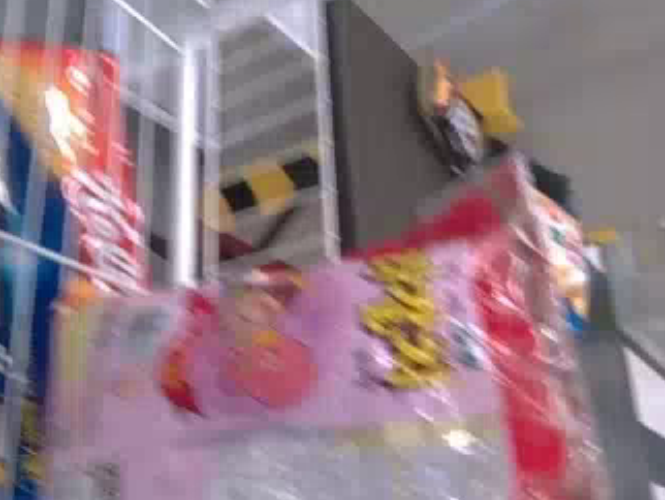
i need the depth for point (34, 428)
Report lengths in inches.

Roughly 15 inches

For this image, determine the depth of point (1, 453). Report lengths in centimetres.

Roughly 37 centimetres

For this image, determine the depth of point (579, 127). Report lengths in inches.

Roughly 68 inches

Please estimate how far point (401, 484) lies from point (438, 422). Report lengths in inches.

Roughly 1 inch

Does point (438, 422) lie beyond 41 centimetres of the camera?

Nope

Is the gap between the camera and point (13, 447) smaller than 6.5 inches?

Nope

